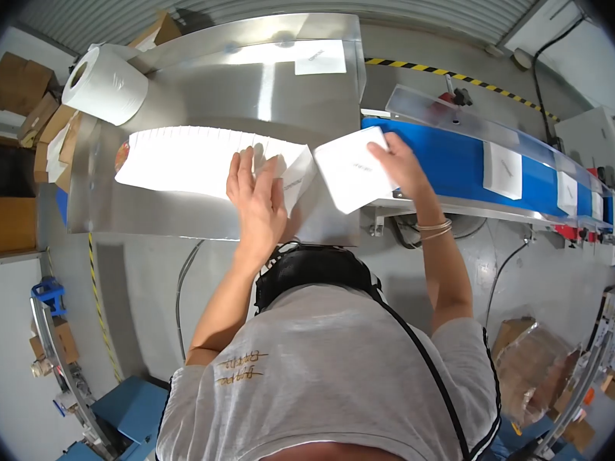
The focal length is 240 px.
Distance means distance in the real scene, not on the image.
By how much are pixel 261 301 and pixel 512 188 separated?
0.650 meters

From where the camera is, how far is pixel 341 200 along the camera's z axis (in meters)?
0.421

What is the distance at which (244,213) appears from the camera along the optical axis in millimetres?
307

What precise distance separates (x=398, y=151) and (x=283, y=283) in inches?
12.50

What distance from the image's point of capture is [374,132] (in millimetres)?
357

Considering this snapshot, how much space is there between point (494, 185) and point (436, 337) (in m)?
0.389

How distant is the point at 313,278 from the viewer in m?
0.446

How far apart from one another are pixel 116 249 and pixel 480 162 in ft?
7.022

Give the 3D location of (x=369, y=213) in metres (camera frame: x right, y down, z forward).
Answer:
(0.345, -0.098, 1.295)

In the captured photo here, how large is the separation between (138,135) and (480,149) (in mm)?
760

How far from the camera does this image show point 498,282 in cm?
125.7

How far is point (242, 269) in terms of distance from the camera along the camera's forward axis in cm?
31.7

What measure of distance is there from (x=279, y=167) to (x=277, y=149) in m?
0.030

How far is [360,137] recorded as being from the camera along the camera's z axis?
365mm

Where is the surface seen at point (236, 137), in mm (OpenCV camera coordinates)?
(-113, -149, 349)

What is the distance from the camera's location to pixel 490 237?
1230 millimetres

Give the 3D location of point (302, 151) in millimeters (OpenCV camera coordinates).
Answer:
(-7, -121, 349)

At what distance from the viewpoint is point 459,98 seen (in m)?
0.355
